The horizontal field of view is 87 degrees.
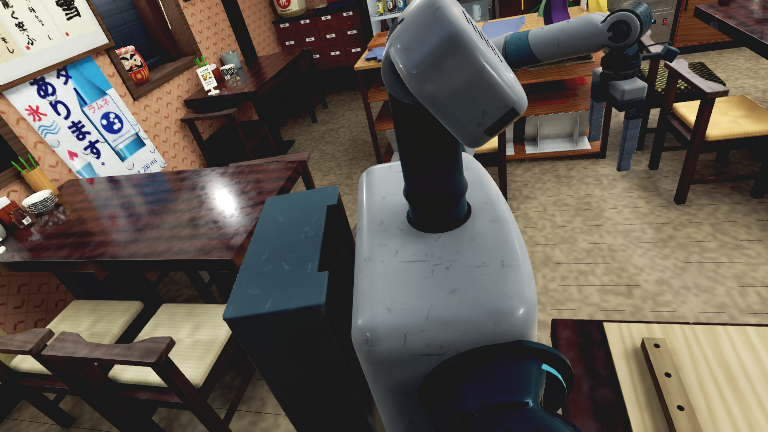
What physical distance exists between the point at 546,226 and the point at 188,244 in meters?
1.852

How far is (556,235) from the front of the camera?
2.264 metres

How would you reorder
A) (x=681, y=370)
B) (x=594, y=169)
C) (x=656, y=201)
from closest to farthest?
(x=681, y=370) < (x=656, y=201) < (x=594, y=169)

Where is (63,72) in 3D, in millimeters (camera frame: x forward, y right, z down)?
(2342, -1842, -825)

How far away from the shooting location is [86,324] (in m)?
1.785

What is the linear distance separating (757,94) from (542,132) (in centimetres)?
167.7

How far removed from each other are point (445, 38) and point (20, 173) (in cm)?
264.6

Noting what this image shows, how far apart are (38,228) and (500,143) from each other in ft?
7.634

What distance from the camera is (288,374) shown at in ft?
1.408

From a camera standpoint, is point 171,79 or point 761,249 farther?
point 171,79

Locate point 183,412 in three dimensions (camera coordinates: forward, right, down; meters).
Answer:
(1.829, -0.900, 0.882)

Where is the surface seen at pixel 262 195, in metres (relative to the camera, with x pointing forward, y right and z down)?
(1.729, -0.516, -0.087)

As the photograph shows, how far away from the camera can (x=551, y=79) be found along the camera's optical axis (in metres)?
2.517

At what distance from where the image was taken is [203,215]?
1.691 metres

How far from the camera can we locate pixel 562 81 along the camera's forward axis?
117.08 inches

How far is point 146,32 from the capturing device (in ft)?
10.516

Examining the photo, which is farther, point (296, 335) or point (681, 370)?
point (681, 370)

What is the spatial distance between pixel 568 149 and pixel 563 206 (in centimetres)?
58.6

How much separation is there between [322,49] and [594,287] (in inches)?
152.47

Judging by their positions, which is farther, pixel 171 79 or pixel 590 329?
pixel 171 79

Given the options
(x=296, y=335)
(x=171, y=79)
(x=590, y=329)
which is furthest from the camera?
(x=171, y=79)

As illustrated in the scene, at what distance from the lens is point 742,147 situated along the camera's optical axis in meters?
2.037

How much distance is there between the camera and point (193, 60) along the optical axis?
3.351 metres
